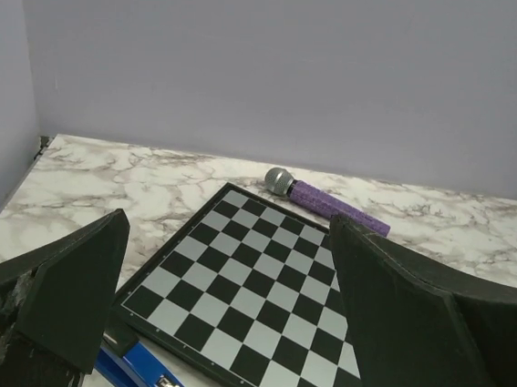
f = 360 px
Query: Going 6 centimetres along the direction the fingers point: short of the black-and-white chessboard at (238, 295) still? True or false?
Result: True.
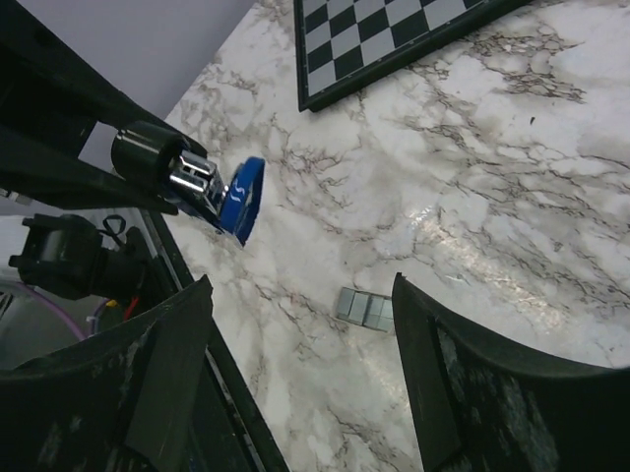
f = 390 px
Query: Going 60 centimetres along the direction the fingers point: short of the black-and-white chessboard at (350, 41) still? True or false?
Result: False.
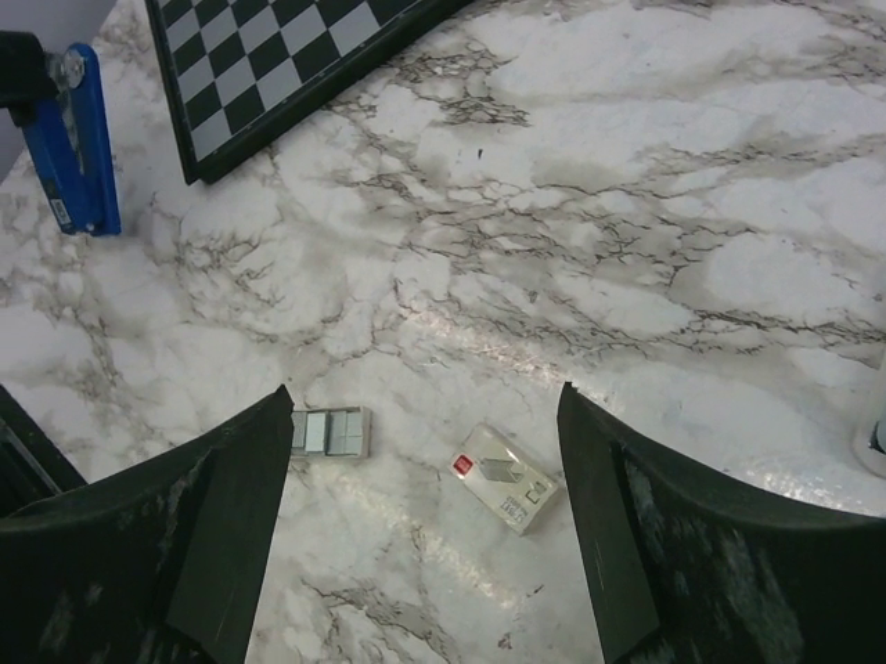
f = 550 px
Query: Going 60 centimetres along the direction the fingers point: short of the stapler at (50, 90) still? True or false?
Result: False.
